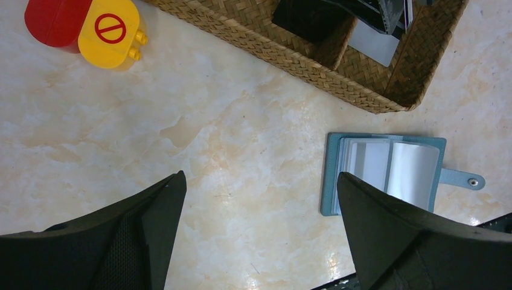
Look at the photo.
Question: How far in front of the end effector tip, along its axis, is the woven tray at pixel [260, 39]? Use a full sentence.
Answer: In the pointing direction, the distance still to close between the jaws and the woven tray at pixel [260, 39] is 12.8 cm.

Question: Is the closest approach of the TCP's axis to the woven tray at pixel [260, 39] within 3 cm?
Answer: yes

